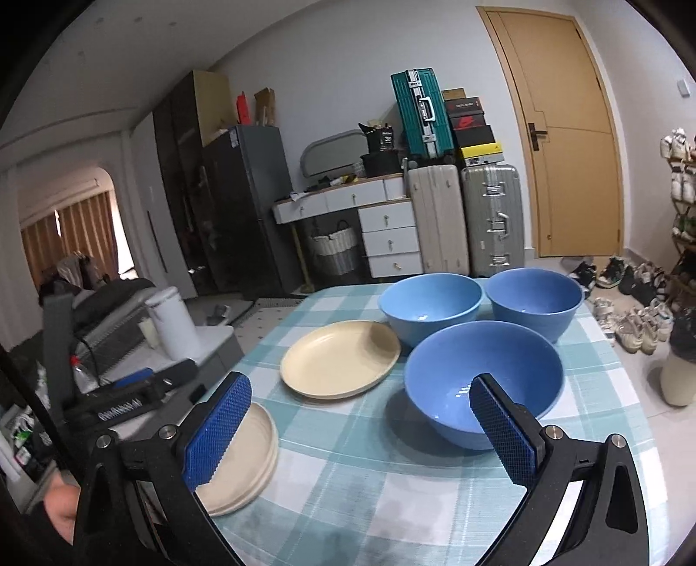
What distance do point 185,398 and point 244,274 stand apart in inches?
66.27

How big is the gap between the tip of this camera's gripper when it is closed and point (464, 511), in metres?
0.195

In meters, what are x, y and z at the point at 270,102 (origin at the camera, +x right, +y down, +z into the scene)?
(-0.799, -1.772, 1.789)

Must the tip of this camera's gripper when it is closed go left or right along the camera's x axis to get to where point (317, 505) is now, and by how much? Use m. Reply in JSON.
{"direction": "left", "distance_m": 0.046}

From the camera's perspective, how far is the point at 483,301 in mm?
518

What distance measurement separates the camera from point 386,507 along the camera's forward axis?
0.670 ft

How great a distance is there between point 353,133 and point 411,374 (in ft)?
6.580

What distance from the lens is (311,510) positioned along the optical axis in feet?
0.693

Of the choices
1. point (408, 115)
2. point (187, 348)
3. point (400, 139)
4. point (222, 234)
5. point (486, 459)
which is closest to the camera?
point (486, 459)

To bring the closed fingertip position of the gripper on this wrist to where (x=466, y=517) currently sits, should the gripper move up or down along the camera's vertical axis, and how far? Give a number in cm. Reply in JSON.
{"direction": "down", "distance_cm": 16.4}

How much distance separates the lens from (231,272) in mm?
2256

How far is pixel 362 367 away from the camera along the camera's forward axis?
417 mm

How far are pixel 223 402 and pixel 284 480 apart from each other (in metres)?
0.237

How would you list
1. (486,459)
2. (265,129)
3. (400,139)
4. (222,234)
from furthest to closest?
(222,234) → (265,129) → (400,139) → (486,459)

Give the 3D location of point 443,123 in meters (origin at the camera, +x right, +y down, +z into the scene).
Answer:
(0.482, -1.027, 1.239)

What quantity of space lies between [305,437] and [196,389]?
1.839 ft

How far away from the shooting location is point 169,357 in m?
0.745

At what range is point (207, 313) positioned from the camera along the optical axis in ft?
6.962

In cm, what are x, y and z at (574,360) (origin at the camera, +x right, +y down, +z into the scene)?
(32.1, 8.8, 29.7)

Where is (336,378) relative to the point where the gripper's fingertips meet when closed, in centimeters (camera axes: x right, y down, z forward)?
(-3.8, 8.4, 27.6)

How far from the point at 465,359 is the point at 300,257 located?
6.047ft

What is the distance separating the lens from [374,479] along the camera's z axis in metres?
0.238

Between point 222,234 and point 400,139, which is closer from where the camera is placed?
point 400,139

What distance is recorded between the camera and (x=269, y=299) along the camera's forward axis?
83.57 inches

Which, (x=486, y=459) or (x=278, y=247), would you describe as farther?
(x=278, y=247)

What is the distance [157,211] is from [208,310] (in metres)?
1.388
